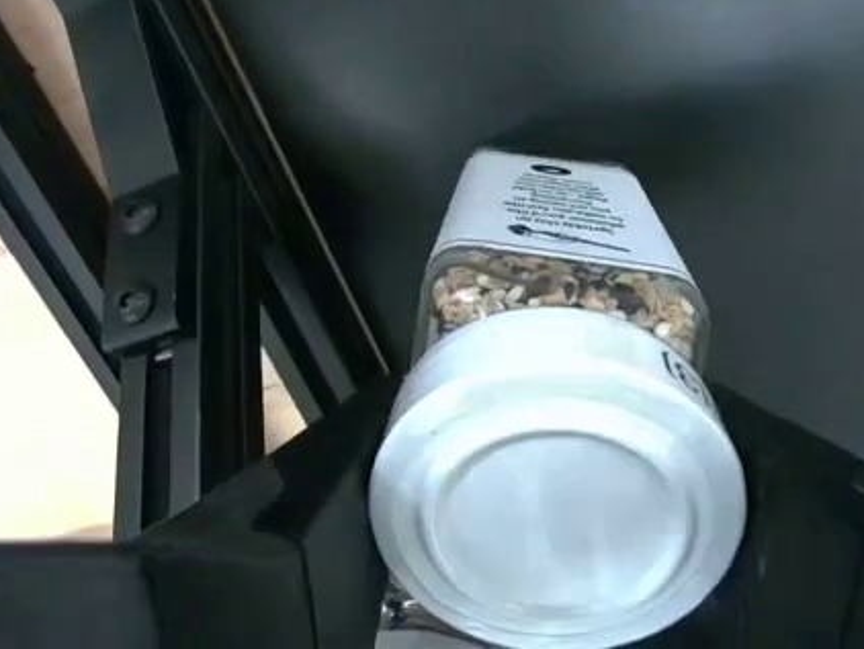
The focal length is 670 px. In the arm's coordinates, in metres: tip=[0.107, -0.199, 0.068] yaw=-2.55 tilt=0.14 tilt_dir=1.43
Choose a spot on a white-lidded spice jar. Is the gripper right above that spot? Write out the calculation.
White-lidded spice jar: at (559, 422)
Spot straight below the gripper: (540, 403)
Offset right in the image: about 0.002 m
Offset up in the image: about 0.018 m, after correcting for the viewing angle (in raw pixels, the point is below the landing spot)
Image right, in the arm's axes = (cos(yaw), sin(yaw)) = (cos(-2.55), sin(-2.55)) = (-0.830, -0.558)
Image up, in the arm's axes = (-sin(yaw), cos(yaw)) = (0.558, -0.830)
Move = offset right * image right + offset up * image up = 0.002 * (-0.830, -0.558) + 0.018 * (0.558, -0.830) = (0.008, -0.016) m
Goal = tip + move = (0.107, -0.199) + (0.008, -0.016) = (0.115, -0.215) m
Length of the move = sqrt(0.008^2 + (-0.016)^2) = 0.018 m
Lined up (within 0.02 m)? 0.018 < 0.02, so yes
